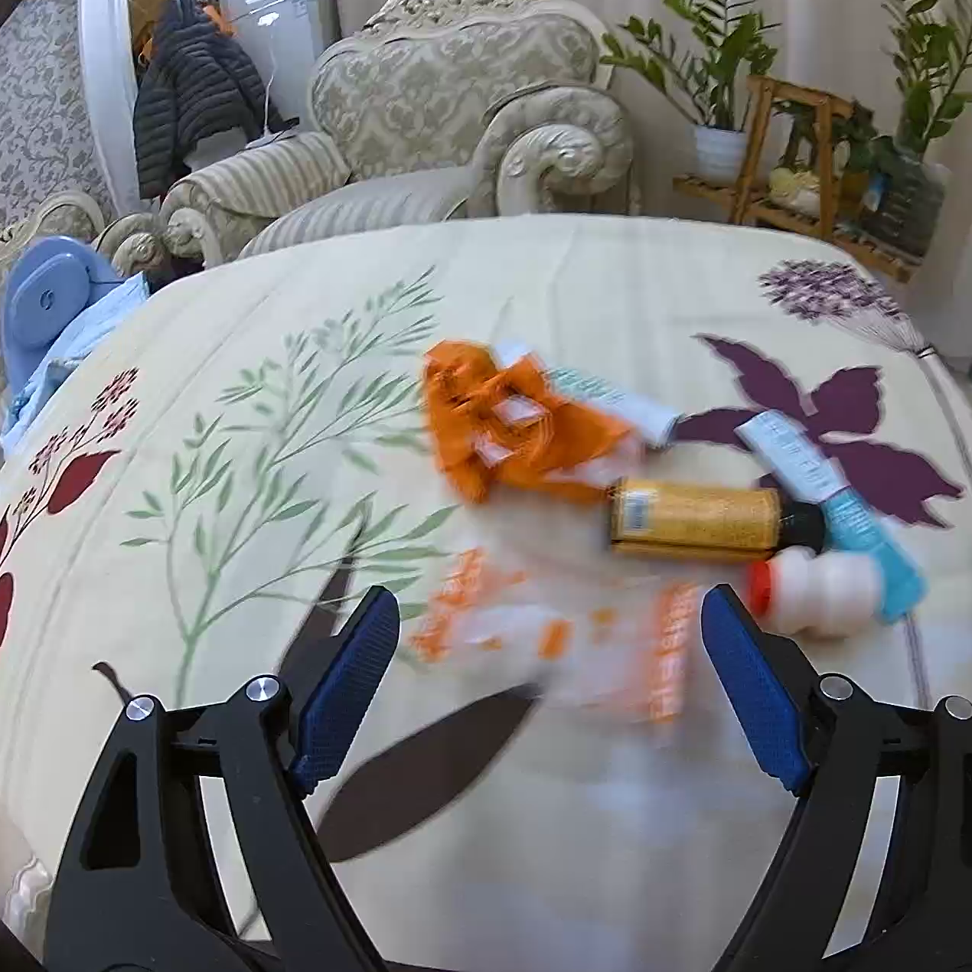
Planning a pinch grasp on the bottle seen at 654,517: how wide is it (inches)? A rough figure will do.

1 inch.

